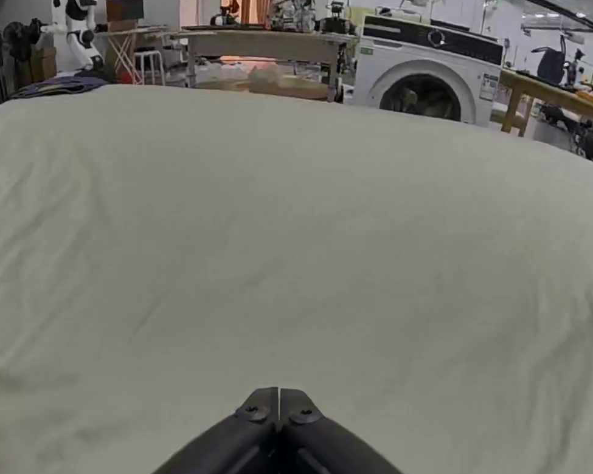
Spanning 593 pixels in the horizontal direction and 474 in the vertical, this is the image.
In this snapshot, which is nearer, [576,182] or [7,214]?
[7,214]

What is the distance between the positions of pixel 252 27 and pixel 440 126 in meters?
1.13

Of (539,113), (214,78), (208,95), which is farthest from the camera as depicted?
(539,113)

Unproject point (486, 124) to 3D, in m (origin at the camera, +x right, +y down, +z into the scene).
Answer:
(0.816, -0.477, 1.292)

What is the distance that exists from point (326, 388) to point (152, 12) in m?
6.70

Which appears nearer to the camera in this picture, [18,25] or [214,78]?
[214,78]

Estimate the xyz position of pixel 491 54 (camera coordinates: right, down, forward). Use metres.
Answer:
(0.790, -0.731, 1.130)

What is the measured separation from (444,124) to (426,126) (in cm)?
8.7

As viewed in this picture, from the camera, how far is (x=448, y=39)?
1.14 meters

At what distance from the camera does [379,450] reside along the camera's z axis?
0.18 metres

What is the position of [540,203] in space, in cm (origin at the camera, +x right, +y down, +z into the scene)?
(40.6, -5.6, 48.4)

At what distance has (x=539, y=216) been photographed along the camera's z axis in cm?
44.4

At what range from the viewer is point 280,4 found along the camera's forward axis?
1415 mm

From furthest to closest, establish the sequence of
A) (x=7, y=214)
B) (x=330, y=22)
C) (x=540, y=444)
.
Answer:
(x=330, y=22) > (x=7, y=214) > (x=540, y=444)

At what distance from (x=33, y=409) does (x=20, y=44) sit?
16.643 ft

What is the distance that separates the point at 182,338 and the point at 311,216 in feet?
0.67

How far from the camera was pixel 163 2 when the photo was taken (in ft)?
15.78

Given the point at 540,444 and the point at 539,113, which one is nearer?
the point at 540,444

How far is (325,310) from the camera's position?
0.883 feet

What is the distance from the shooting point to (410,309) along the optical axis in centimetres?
27.7

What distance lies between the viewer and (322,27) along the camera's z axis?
2.42 meters

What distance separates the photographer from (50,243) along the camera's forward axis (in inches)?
11.66

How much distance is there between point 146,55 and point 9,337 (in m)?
4.57
